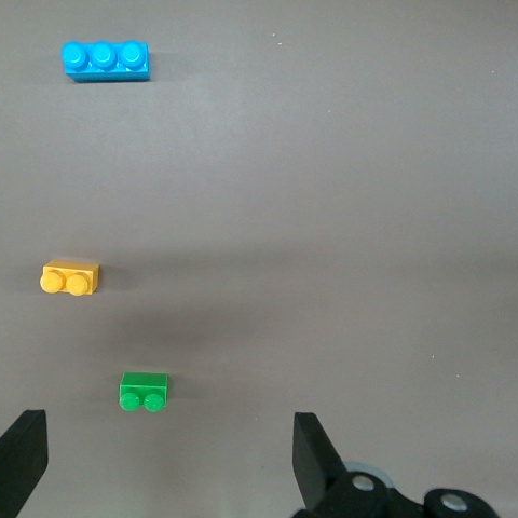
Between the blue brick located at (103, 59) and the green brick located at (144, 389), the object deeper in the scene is the green brick.
